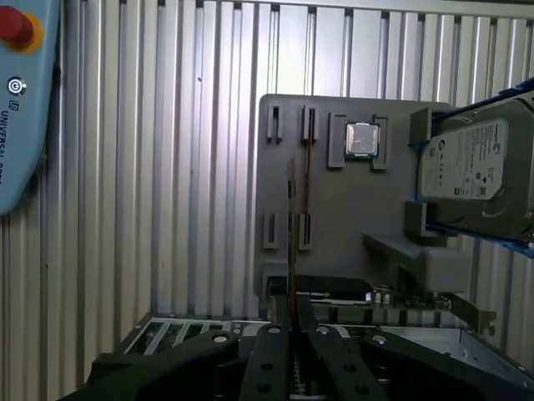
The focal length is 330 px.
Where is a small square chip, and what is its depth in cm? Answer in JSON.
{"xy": [362, 135], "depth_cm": 33.4}
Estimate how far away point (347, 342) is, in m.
0.117
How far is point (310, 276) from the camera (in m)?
0.326
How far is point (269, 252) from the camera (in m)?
0.352
